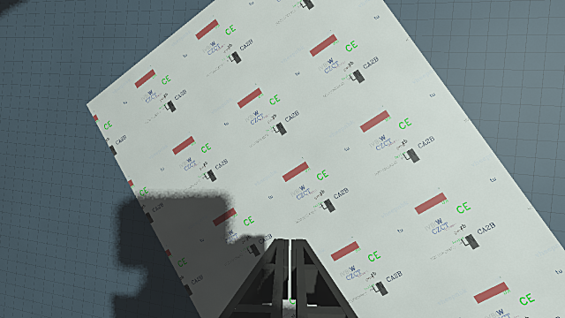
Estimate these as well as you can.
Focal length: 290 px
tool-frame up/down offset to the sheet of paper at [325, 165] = 0.019 metres up
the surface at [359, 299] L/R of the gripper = right
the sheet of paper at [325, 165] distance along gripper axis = 0.067 metres
